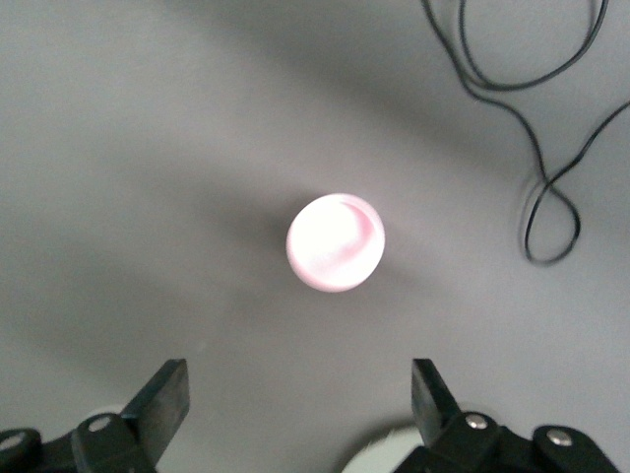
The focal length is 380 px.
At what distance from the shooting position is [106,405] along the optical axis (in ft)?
1.528

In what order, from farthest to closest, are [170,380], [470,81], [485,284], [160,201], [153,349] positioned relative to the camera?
[153,349]
[160,201]
[485,284]
[470,81]
[170,380]

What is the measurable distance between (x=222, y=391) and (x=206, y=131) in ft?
0.957

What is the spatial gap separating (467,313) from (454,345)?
0.037 m

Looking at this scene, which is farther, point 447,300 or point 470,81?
point 447,300

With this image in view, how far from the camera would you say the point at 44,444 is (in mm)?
106

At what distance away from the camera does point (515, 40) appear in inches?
13.34

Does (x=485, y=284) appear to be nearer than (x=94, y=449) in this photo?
No

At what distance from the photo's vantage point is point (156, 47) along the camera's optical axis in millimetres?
381

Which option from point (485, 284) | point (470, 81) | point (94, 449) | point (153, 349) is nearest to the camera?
point (94, 449)

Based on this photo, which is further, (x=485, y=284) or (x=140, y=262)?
(x=140, y=262)

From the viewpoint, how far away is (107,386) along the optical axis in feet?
1.511

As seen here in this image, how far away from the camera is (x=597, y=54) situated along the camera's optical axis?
333 millimetres

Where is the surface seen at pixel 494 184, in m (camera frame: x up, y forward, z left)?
(0.051, 0.362, -0.169)

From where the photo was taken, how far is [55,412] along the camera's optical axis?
1.568ft

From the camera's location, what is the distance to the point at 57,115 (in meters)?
0.407

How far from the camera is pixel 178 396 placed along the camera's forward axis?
14.3cm

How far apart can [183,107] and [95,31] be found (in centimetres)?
11.9

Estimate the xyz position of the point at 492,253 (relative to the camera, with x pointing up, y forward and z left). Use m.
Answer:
(-0.015, 0.373, -0.172)

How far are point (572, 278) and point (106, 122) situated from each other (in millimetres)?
500

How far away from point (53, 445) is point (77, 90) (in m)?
0.406

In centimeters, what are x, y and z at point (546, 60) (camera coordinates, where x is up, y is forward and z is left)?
(15.9, 33.8, -20.6)

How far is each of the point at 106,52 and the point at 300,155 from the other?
22.8 cm
